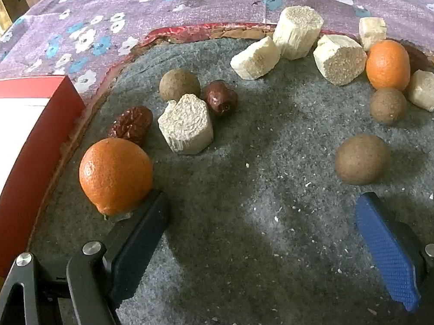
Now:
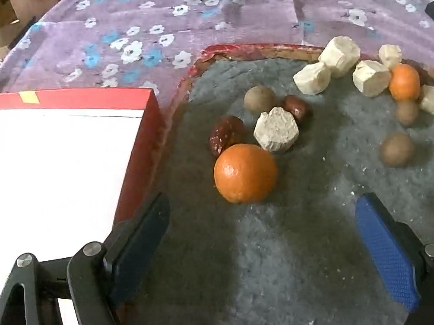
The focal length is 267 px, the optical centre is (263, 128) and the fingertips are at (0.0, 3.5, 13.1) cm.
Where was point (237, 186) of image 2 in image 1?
[97, 190]
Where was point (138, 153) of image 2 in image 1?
[31, 145]
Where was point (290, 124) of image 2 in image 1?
[199, 116]
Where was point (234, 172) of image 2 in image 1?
[94, 171]
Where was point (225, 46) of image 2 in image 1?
[170, 28]
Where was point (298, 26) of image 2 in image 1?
[259, 3]
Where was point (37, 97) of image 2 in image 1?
out of view
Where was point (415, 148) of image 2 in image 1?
[393, 157]
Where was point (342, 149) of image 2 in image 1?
[280, 154]
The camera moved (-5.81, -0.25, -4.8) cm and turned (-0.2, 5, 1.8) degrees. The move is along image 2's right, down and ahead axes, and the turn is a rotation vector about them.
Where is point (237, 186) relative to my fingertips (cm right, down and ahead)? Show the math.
In image 1: (97, 190)
Lens distortion: too large to triangulate
Depth by eye ≈ 12.8 cm
Right of the camera = (x − centre x) × depth ÷ focal length = (237 − 263) × 12.8 ÷ 267 = -1.2 cm
Down from the camera = (y − centre y) × depth ÷ focal length = (186 − 128) × 12.8 ÷ 267 = 2.8 cm
Offset = (right, down, depth) − fingertips = (-1.2, 2.8, 12.8) − (0.0, 3.5, 13.1) = (-1.2, -0.7, -0.3) cm
Between the fingers? yes
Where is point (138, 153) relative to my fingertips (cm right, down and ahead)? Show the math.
In image 1: (31, 145)
Lens distortion: too large to triangulate
Depth by eye ≈ 14.2 cm
Right of the camera ≈ -7.2 cm
Down from the camera ≈ 1.5 cm
Offset = (right, down, depth) − fingertips = (-7.2, 1.5, 14.2) − (0.0, 3.5, 13.1) = (-7.2, -2.0, 1.1) cm
Between the fingers? no
